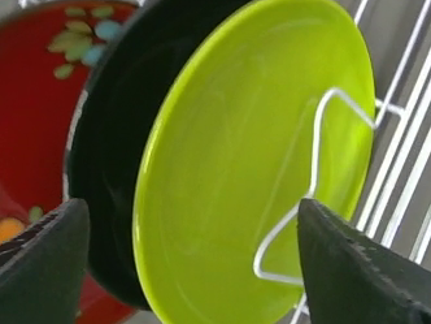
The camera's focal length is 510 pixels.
Range to the spot at pixel (72, 206)?
A) 13.5 centimeters
B) 27.5 centimeters

A

How far is the green plate at (244, 163) away from the spot at pixel (72, 206)?
A) 8.3 centimeters
B) 14.3 centimeters

A

How far is the spot at pixel (366, 187) located from the spot at pixel (203, 308)?
A) 12.4 centimeters
B) 23.6 centimeters

A

Which object has the greater depth, the spot at pixel (366, 187) or the spot at pixel (312, 230)?
A) the spot at pixel (366, 187)
B) the spot at pixel (312, 230)

A

